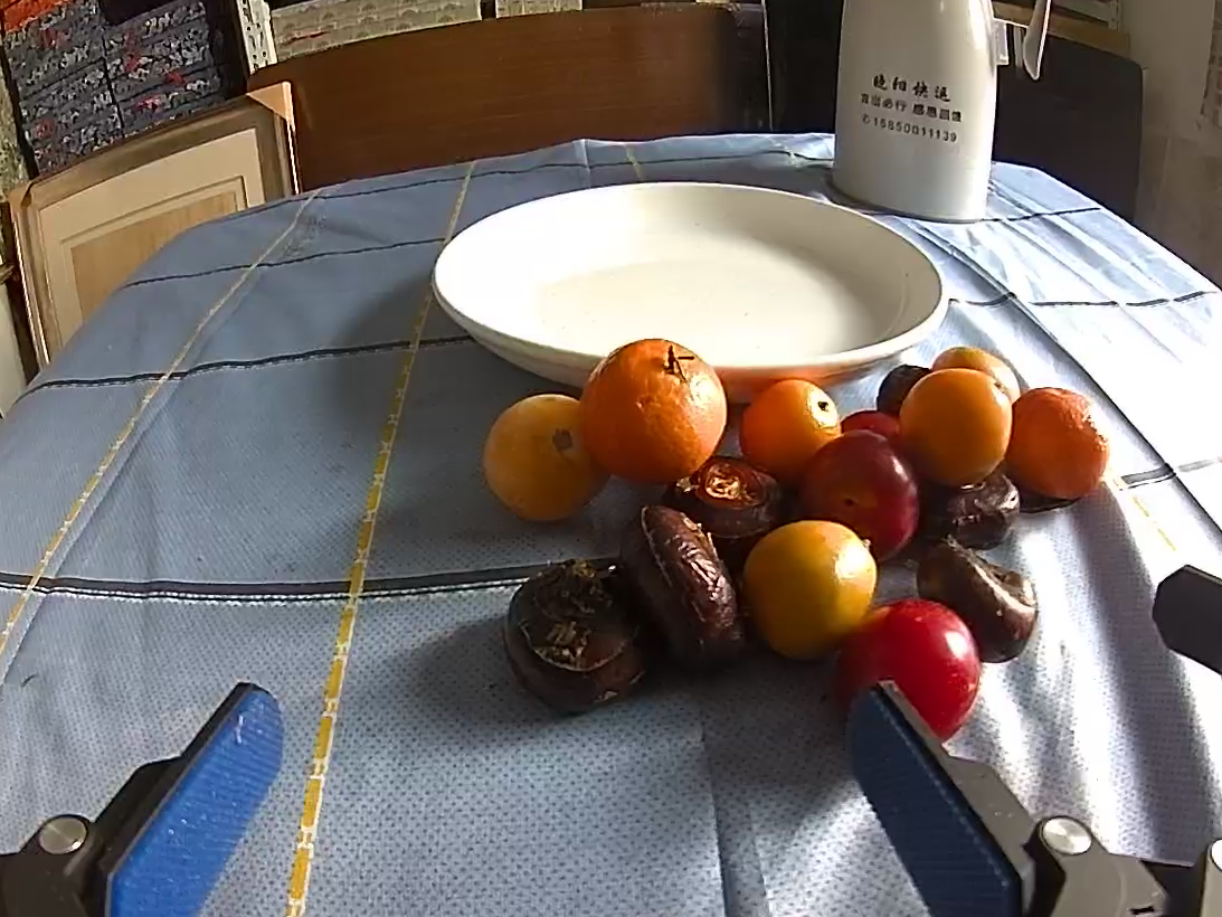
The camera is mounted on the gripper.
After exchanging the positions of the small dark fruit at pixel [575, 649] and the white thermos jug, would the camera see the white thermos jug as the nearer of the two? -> Yes.
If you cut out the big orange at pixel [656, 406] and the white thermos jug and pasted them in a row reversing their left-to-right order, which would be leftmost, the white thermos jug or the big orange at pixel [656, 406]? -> The white thermos jug.
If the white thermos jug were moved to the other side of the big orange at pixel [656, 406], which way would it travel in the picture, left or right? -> Left.
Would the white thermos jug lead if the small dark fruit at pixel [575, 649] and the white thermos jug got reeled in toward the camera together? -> No.
